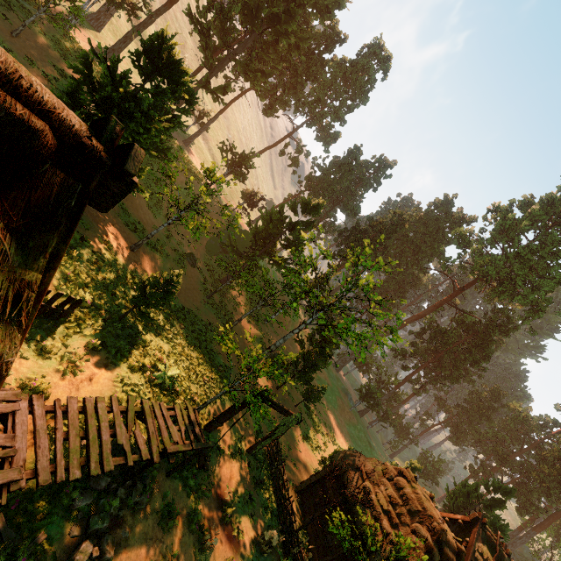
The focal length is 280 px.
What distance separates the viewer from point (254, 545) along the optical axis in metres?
11.8

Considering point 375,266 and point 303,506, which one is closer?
point 303,506

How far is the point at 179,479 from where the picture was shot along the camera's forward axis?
1049 cm

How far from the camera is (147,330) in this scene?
14281mm

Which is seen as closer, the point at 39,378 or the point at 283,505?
the point at 39,378

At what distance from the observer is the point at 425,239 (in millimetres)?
54000

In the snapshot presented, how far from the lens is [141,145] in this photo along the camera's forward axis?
11.6 meters

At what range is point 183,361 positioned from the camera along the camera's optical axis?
15.3 meters

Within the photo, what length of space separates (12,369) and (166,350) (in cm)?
675

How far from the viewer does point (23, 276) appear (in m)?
2.44

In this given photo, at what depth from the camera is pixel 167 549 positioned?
8617mm

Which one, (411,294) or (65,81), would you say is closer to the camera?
(65,81)

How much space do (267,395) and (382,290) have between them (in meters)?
51.9

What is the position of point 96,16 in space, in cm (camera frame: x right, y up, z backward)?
(-1899, 2732, -2900)

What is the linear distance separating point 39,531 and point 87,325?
6.38 metres

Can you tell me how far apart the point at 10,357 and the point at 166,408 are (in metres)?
8.30

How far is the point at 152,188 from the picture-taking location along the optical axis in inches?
1008

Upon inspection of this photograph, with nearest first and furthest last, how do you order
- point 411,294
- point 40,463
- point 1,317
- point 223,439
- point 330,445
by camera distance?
point 1,317
point 40,463
point 223,439
point 330,445
point 411,294

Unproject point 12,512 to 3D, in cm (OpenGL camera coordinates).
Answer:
(-588, -509, -616)

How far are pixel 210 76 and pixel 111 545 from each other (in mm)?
38466

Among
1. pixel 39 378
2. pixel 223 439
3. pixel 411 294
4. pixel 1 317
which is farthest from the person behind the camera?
pixel 411 294

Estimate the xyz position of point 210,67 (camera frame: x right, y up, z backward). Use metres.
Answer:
(-8.04, 24.61, -32.34)

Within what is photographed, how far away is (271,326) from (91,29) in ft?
126
